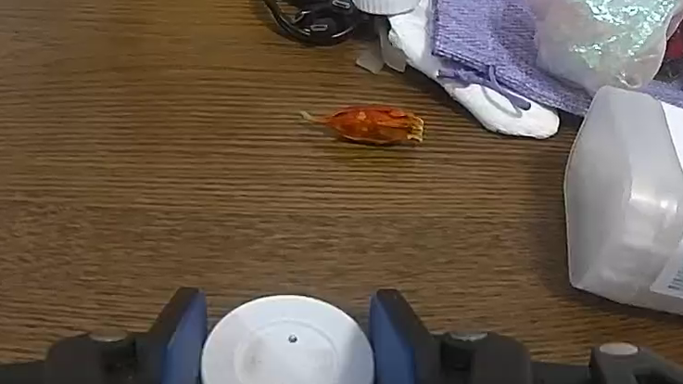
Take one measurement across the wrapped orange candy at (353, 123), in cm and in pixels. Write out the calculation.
Physical size ≈ 3.9 cm
Edge pixels: (311, 121), (424, 128)
Apparent size = √((424 − 311)² + (128 − 121)²) = 113 px
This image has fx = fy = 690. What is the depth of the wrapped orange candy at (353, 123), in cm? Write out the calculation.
Distance from the camera = focal length × physical size ÷ apparent size = 690 × 3.9 ÷ 113 = 23.8 cm
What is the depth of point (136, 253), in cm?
19.1
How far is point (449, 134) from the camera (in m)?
0.249
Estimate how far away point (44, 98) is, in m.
0.247
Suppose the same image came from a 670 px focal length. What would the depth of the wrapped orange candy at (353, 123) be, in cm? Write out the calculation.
Distance from the camera = focal length × physical size ÷ apparent size = 670 × 3.9 ÷ 113 = 23.1 cm
